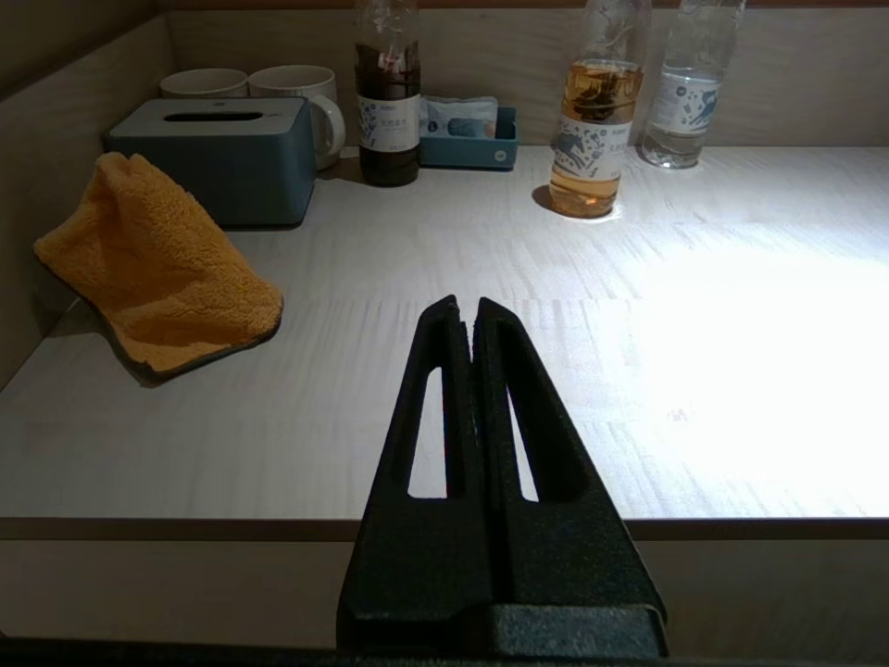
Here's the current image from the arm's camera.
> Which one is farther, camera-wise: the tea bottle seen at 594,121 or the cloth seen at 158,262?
The tea bottle is deeper.
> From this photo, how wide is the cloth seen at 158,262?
The cloth seen at 158,262: about 0.146 m.
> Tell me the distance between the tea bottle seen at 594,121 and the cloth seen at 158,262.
I get 0.374 m.
